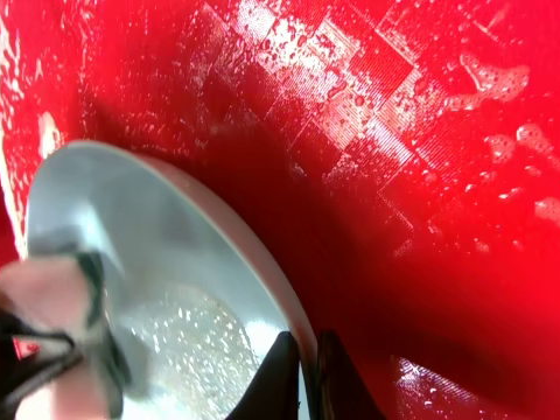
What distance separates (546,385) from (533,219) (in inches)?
1.33

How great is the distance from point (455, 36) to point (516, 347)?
2.47 inches

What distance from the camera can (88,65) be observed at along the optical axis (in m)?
0.16

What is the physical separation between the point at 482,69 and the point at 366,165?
0.03 meters

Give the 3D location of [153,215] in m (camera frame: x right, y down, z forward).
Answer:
(-0.044, 0.002, 0.138)

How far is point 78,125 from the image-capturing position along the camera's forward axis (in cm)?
17.5

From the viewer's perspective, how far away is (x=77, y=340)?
17.6 centimetres

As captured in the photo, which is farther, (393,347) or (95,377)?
(95,377)

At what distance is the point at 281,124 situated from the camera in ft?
0.33

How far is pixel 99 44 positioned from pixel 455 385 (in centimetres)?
16.5

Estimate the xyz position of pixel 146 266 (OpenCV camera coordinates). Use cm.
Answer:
(-5.1, 2.2, 15.0)

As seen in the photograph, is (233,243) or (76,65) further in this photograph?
(76,65)

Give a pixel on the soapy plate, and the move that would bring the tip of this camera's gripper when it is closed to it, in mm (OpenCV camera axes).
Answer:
[173,246], offset (-44, -22, 40)

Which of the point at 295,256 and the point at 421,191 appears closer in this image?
the point at 421,191

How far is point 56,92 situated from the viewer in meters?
0.18

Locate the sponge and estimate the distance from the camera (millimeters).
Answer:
[49, 293], 169 millimeters

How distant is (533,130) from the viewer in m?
0.06

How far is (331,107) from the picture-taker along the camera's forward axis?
0.09m

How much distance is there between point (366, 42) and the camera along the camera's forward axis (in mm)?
80
